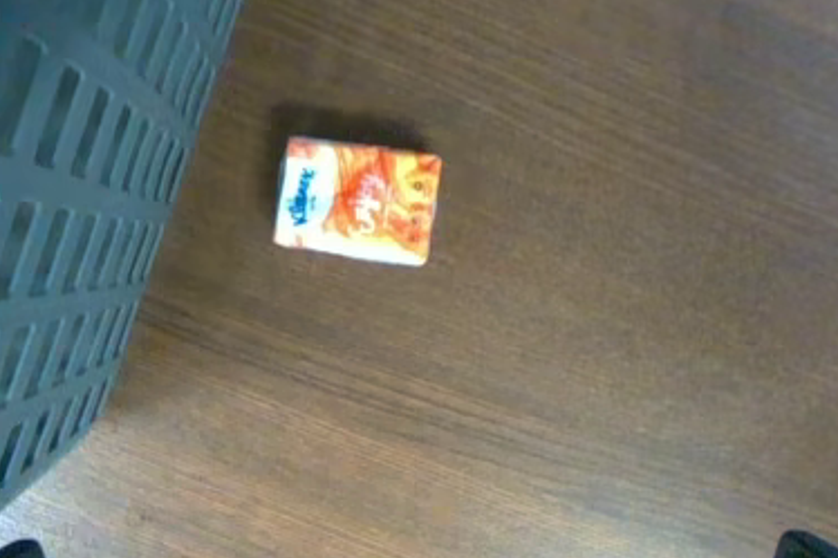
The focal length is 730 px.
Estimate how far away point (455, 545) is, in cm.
38.6
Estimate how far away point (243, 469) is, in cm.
38.3
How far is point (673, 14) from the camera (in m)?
0.373
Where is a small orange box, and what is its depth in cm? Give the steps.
Position in the image: (357, 187)
Opposite edges: (284, 191), (433, 211)
Span in the image = √((433 − 284)² + (211 − 191)²) = 150 px
Real span ≈ 7.2 cm
Distance = focal length × real span / span in the image = 730 × 7.2 / 150 = 35.0 cm
